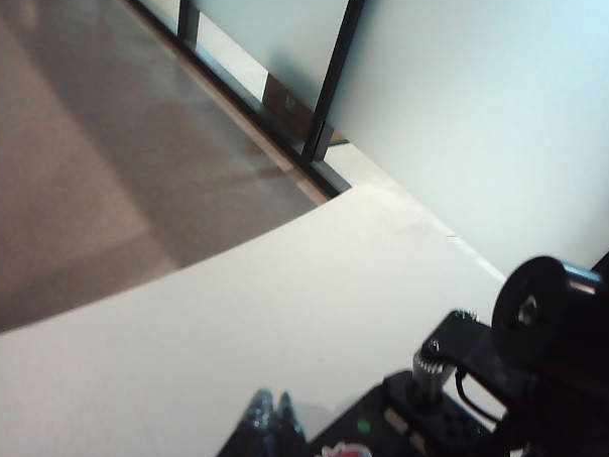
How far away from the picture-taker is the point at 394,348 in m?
0.446

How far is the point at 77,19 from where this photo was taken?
249.6cm

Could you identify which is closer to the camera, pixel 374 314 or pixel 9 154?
pixel 374 314

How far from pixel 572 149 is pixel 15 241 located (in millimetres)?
1570

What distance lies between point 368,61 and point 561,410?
60.11 inches

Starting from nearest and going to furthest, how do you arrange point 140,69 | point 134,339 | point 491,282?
point 134,339 → point 491,282 → point 140,69

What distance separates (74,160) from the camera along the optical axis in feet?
5.514

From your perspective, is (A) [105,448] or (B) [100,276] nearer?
(A) [105,448]

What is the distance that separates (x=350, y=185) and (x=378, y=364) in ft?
5.026

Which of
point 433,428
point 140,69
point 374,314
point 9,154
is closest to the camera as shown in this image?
point 433,428

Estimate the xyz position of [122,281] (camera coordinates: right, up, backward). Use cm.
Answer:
(-52.9, -15.6, -135.3)

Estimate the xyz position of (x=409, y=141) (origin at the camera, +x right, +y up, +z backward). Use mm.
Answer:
(365, 301, -1576)

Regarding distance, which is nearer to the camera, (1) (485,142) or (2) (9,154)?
(1) (485,142)

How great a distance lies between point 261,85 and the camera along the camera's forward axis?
87.69 inches

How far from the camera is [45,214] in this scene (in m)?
1.462

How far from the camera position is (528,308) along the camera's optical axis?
23.3 centimetres

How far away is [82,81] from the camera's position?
2.074 metres

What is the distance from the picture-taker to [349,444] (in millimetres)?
335

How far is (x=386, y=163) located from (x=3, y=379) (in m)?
1.489

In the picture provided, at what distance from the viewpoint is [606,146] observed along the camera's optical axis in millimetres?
1131

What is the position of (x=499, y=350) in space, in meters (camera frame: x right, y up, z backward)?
(0.104, -0.065, -0.242)

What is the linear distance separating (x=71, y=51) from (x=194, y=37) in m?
0.640

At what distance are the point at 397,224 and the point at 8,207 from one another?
4.384 ft
